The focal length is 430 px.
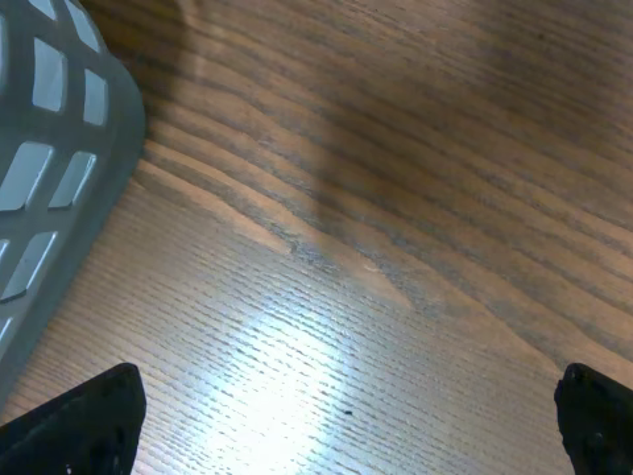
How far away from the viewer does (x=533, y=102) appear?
176mm

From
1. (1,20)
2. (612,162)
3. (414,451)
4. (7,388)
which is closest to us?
(1,20)

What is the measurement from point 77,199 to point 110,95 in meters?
0.04

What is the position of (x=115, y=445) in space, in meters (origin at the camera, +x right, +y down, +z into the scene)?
(-0.040, 0.042, 0.088)

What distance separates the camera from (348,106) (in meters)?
0.19

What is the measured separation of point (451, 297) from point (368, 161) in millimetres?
71

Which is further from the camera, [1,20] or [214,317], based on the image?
[214,317]

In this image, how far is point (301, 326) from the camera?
19.9 centimetres

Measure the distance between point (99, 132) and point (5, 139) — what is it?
1.70 inches

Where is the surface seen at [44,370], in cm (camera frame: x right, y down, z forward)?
(-13.5, 6.6, 22.2)

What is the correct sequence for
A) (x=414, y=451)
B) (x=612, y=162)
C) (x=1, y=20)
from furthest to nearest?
1. (x=414, y=451)
2. (x=612, y=162)
3. (x=1, y=20)

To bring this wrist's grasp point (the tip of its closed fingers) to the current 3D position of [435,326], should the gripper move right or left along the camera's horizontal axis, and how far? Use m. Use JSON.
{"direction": "right", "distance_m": 0.048}

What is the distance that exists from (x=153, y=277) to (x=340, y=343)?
0.09 m

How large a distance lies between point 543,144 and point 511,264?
5.4 cm

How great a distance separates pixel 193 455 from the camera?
0.693 feet

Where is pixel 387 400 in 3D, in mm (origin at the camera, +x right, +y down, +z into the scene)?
(33, 75, 194)

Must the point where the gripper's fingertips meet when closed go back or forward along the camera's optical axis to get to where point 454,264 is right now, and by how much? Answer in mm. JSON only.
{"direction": "forward", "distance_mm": 91}

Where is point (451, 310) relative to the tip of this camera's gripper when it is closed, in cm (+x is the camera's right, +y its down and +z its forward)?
(5.4, -0.1, 9.2)

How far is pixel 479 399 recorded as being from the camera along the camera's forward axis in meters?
0.19

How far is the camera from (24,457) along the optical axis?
0.07 meters

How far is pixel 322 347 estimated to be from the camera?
0.648ft

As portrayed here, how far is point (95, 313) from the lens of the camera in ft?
0.71

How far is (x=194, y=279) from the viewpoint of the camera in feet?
0.68

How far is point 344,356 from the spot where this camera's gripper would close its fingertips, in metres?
0.10

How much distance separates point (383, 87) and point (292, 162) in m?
0.05

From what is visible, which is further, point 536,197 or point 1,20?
point 536,197

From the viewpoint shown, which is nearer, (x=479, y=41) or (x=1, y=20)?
(x=1, y=20)
